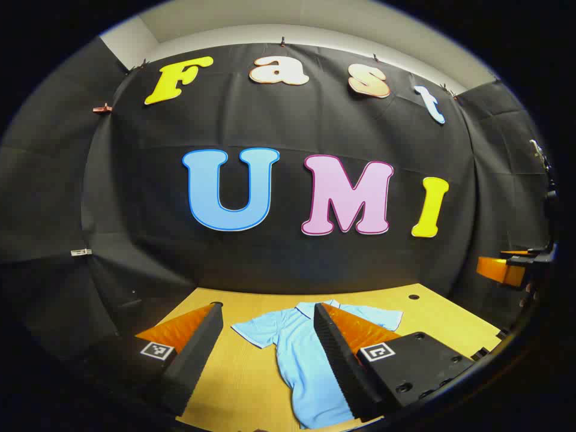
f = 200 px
### I'd like the distance from the camera to the surface at x=222, y=124. A rough figure will do.
60cm

### Find a light blue polo shirt. Give the pixel, then the depth in cm.
x=302, y=359, 35cm

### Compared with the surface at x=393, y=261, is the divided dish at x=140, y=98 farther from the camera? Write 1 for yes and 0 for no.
No divided dish in this image

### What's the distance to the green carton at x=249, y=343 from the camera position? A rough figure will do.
Not in frame

